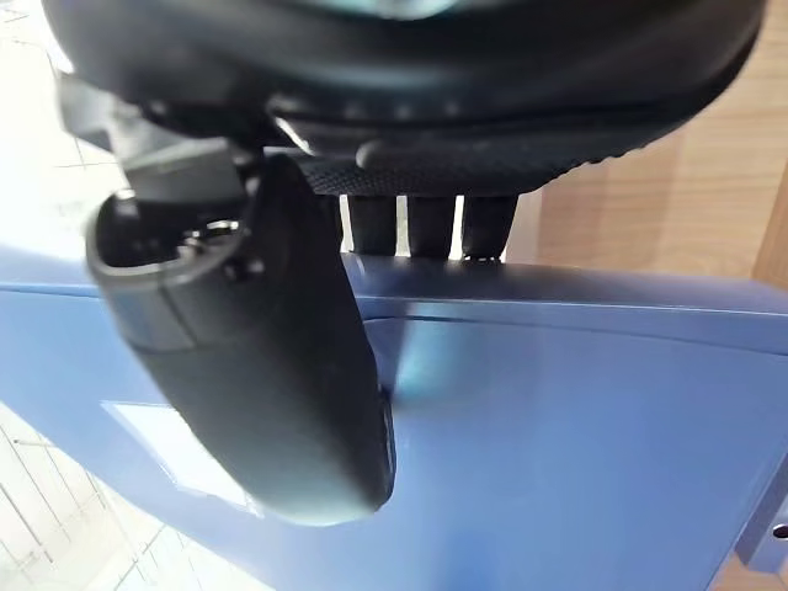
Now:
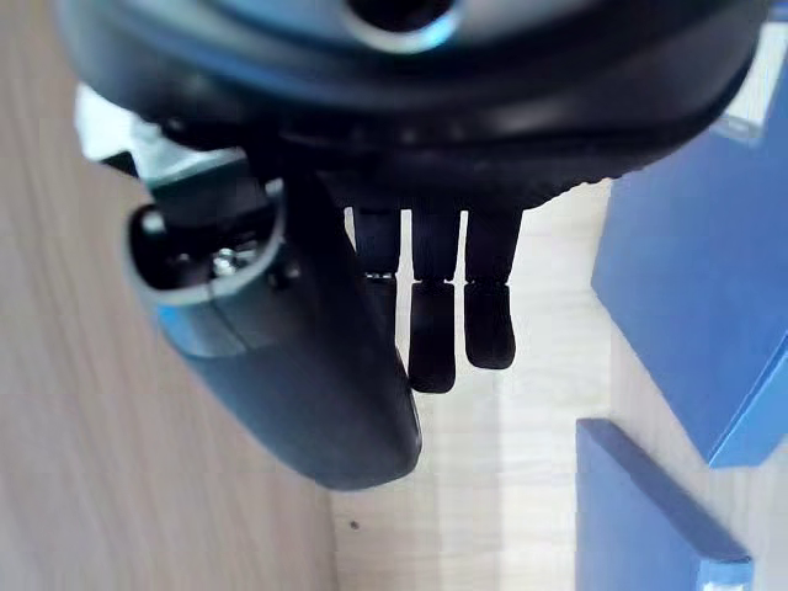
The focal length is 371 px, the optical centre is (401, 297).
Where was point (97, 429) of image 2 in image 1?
hidden
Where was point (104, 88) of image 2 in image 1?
on the gripper
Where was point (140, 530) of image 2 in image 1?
hidden
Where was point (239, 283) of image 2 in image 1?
moved
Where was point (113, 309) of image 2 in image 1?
hidden
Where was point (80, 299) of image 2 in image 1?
hidden
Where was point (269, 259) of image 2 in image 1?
moved
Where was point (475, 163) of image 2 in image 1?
on the gripper
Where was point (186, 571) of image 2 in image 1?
hidden
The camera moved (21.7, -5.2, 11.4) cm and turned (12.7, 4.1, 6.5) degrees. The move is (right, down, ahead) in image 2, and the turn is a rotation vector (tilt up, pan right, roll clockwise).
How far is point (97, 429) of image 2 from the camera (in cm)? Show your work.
In image 1: hidden, so can't triangulate
Depth ≈ 19.7 cm
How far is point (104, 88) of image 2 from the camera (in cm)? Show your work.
In image 1: it moves with the camera, so can't triangulate
Depth ≈ 4.6 cm
